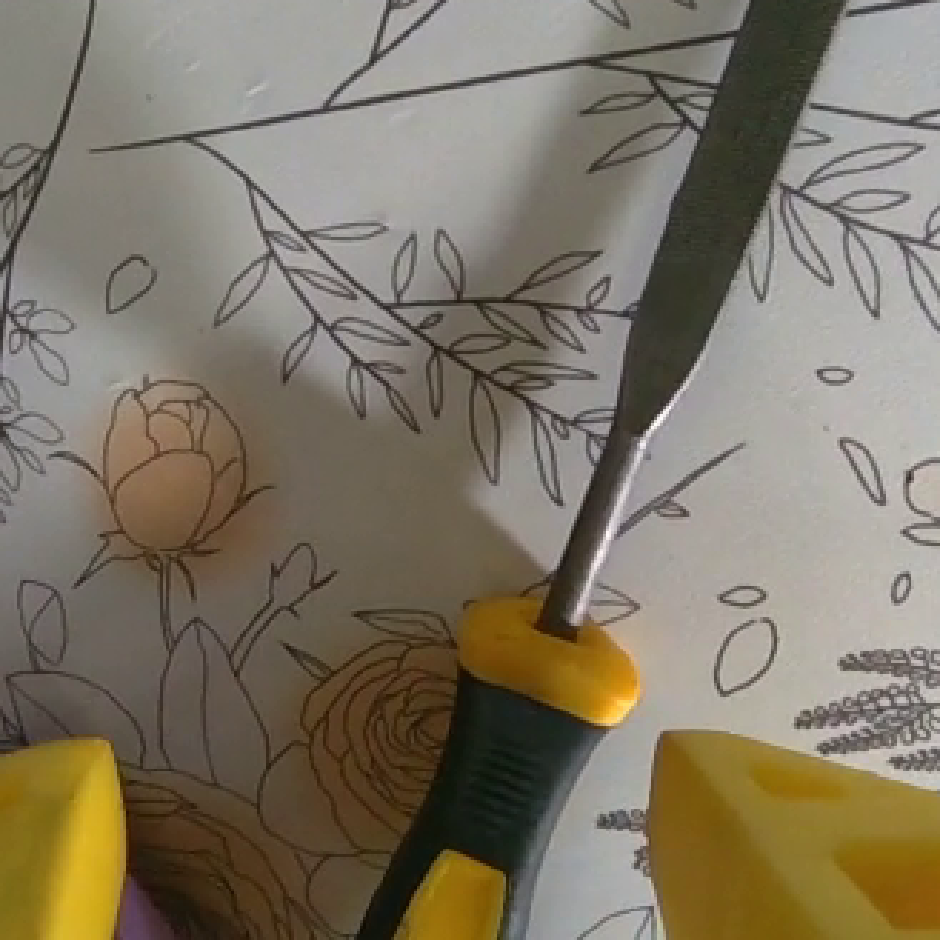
If a reach ended at the file at column 752, row 112 instead of the rubbery yellow-and-black grip at column 495, row 798, which way must the arm go to fix it, right or left? Left.
Mirror the photo across its vertical centre line. From the file at column 752, row 112, which way is the rubbery yellow-and-black grip at column 495, row 798 now, right or left? Right.
